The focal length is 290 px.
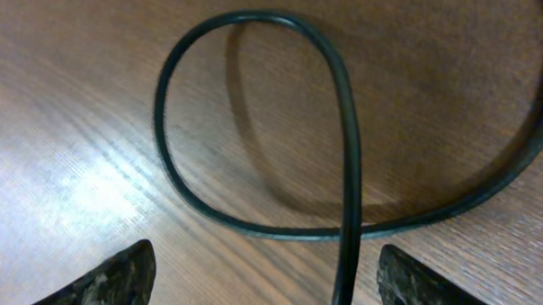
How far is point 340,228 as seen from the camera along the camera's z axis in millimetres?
133

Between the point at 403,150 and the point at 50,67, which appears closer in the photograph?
the point at 403,150

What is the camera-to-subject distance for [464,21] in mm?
115

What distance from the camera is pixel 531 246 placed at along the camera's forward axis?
10.6 centimetres

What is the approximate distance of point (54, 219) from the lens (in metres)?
0.220

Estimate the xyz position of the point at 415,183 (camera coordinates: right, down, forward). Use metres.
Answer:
(0.060, 0.013, 0.121)

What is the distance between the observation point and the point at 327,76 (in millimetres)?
136

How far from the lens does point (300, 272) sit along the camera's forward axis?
14.1cm

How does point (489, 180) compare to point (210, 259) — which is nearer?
point (489, 180)

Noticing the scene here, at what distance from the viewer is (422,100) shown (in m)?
0.120

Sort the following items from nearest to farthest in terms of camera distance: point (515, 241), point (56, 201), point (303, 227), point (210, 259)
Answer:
point (515, 241), point (303, 227), point (210, 259), point (56, 201)

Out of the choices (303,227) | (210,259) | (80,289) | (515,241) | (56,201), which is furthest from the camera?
(56,201)

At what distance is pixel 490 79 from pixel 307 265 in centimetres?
10.9

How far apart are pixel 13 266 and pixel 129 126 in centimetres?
17.9

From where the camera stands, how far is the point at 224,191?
6.26 inches

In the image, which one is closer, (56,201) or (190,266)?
(190,266)

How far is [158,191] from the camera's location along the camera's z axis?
0.177m

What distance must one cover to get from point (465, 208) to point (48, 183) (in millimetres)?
271

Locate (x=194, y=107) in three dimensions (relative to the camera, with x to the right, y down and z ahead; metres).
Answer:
(-0.044, -0.026, 0.167)

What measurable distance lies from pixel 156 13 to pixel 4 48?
0.172 meters

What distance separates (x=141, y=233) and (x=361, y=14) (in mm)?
175

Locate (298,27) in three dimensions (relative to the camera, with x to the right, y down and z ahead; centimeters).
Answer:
(1.3, -6.0, 14.0)

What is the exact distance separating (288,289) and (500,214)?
0.096m
